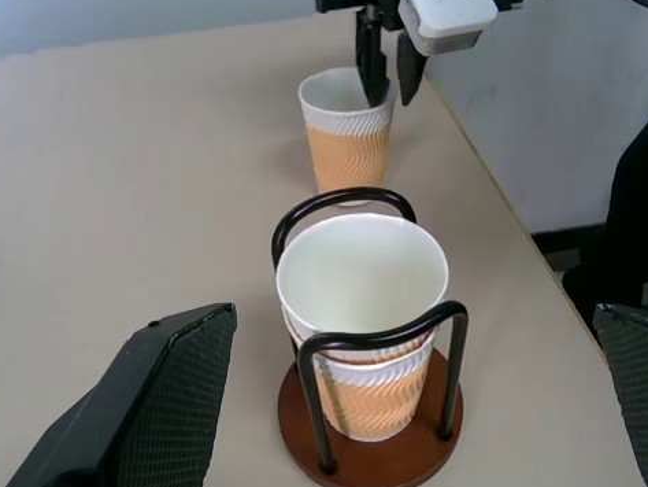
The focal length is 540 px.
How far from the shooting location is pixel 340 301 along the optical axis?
0.893ft

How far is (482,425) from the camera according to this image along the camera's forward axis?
28.4cm

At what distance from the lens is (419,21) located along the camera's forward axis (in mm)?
292

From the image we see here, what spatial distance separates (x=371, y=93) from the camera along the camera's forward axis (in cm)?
40.6

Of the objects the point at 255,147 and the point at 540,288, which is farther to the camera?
the point at 255,147

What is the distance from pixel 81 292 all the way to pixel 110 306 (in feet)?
0.099

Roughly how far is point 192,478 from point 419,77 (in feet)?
1.111

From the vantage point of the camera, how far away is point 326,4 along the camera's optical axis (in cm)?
36.0

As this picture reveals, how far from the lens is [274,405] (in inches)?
12.27

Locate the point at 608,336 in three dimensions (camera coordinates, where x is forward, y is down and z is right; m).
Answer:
(0.096, 0.017, 0.053)

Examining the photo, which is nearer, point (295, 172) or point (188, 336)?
point (188, 336)

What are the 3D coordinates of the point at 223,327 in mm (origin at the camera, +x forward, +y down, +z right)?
(97, 15, -18)

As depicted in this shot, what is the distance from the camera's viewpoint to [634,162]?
0.775 metres

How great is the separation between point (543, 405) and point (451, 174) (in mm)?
212

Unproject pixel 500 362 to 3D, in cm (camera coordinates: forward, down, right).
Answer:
(31.2, 7.1, 10.5)

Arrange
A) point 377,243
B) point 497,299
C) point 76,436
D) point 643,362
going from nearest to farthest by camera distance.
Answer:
point 76,436 → point 643,362 → point 377,243 → point 497,299

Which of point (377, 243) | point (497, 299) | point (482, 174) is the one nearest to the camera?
point (377, 243)

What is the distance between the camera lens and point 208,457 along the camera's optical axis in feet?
0.285

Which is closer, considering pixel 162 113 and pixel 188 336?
pixel 188 336

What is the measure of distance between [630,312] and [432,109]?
1.470 feet

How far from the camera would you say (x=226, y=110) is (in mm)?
550

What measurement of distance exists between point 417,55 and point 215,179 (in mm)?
204

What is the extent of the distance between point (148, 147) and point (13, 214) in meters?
0.128
